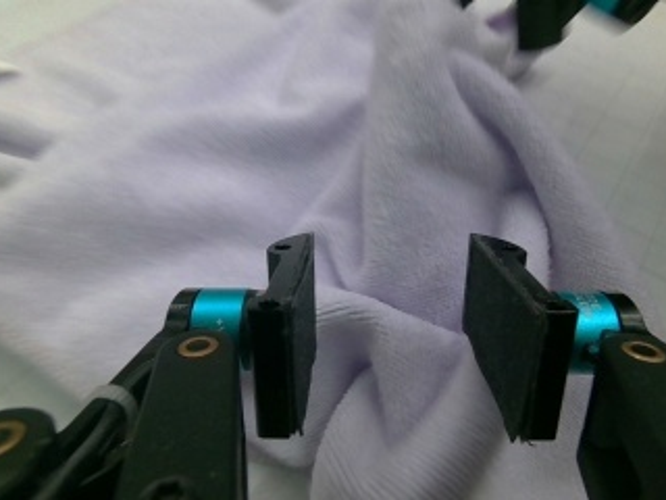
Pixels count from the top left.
For the surface at (88, 257) versus the surface at (282, 142), closer to the camera is the surface at (88, 257).
Along the optical axis, the surface at (15, 396) lies beyond the surface at (544, 296) by 8.3 cm.
The distance from the camera to the surface at (506, 363) comes out to 7.6 cm.
The image puts the surface at (221, 305) at a depth of 7.8 cm.
